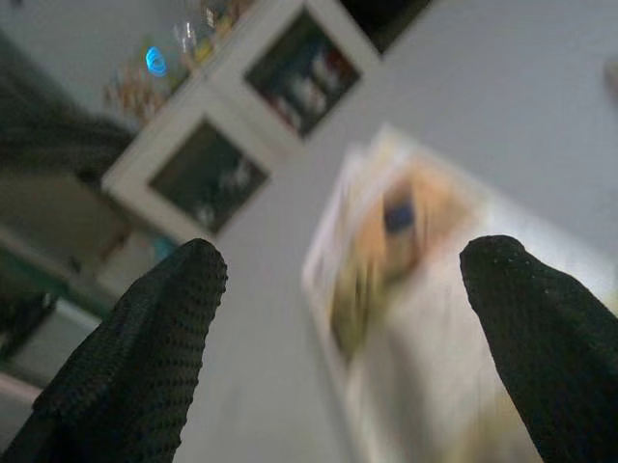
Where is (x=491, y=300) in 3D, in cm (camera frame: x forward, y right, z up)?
(8.6, 4.0, -1.5)

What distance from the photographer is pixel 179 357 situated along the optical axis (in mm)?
75

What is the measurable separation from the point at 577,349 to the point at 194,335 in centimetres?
7.0

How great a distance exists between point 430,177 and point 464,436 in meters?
0.104

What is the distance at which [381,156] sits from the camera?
20.4 cm

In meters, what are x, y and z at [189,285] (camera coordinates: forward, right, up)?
(0.082, -0.026, -0.012)

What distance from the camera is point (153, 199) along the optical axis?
0.950 metres

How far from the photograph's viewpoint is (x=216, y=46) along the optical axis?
3.648 feet

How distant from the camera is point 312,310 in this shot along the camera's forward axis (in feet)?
0.908

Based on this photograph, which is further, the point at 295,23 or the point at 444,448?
the point at 295,23

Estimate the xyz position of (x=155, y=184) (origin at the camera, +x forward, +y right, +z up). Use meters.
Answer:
(0.959, -0.381, 0.114)

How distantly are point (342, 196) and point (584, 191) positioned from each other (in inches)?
4.65

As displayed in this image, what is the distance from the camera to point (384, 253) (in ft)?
0.553

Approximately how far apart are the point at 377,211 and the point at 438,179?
3.1 cm

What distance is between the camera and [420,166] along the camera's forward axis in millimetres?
182

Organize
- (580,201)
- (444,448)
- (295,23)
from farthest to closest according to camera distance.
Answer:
1. (295,23)
2. (580,201)
3. (444,448)

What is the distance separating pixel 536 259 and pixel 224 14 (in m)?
1.220

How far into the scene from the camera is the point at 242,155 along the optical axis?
39.60 inches

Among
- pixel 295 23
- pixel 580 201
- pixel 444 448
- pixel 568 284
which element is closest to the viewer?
pixel 568 284

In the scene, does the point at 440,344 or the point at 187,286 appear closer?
the point at 187,286

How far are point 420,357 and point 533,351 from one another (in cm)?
6.9

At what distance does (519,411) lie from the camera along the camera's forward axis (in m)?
0.078

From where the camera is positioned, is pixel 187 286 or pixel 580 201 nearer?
pixel 187 286
